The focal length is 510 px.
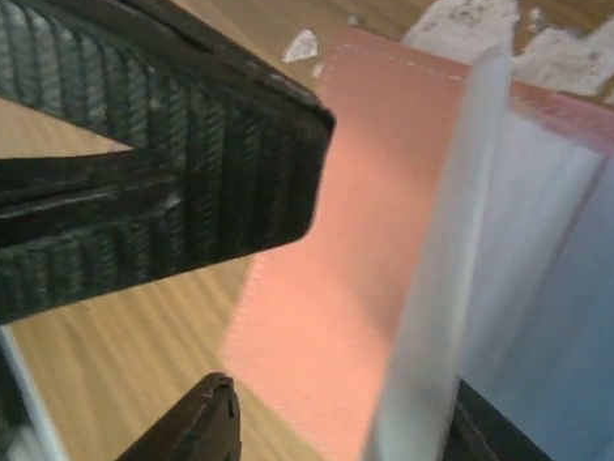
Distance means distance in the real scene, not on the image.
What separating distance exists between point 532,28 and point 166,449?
0.362ft

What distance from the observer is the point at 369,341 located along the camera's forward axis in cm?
13.5

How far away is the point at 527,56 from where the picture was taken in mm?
112

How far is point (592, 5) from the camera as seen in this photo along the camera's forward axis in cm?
10.4

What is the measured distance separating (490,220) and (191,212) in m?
0.08

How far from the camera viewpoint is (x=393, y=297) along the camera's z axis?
0.13 meters

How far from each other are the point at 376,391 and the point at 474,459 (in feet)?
0.21

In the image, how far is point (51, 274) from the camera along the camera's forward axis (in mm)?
54

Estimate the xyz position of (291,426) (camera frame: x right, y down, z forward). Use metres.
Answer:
(-0.004, 0.057, 0.150)

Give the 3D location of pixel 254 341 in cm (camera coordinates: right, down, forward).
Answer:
(-1.6, 3.4, 15.9)

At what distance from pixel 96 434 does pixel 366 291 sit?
142 millimetres

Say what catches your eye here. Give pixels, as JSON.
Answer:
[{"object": "thin pale sheet", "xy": [431, 274]}]

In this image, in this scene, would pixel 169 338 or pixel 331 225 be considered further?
pixel 169 338

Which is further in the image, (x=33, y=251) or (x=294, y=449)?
(x=294, y=449)

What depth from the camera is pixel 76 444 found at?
8.62 inches

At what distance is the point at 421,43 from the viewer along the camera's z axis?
0.13 m

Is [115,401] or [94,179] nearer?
[94,179]

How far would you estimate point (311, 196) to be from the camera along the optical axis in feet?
0.18
